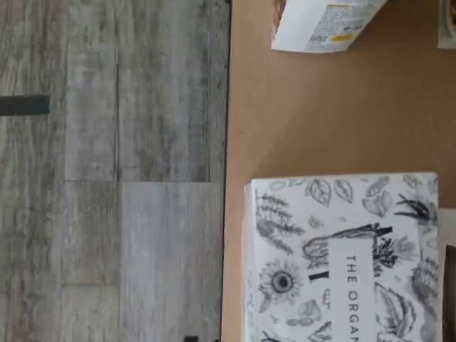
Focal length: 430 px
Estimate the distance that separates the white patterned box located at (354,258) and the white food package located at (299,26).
Estimated: 7 in.

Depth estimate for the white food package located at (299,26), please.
It's roughly 11 in from the lens.

